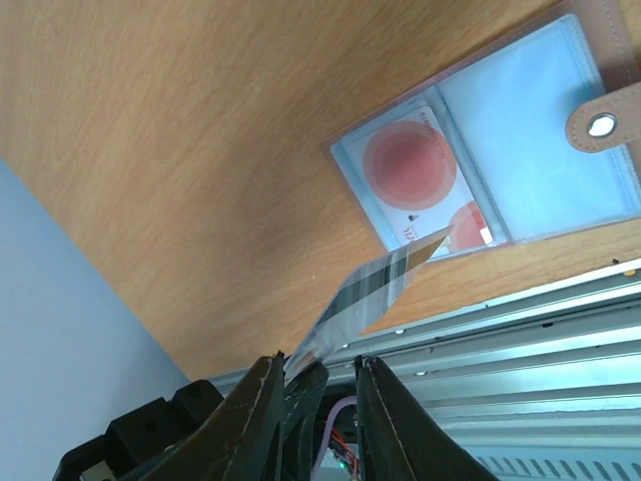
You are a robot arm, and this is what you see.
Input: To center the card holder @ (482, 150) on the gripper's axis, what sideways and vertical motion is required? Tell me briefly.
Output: It's 8.2 cm to the right and 2.5 cm up.
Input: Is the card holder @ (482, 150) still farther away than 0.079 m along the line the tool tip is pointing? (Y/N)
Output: Y
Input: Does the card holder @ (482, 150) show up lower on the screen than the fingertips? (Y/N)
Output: N.
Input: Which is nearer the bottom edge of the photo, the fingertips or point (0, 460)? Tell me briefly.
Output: Point (0, 460) is nearer the bottom of the photo than the fingertips.
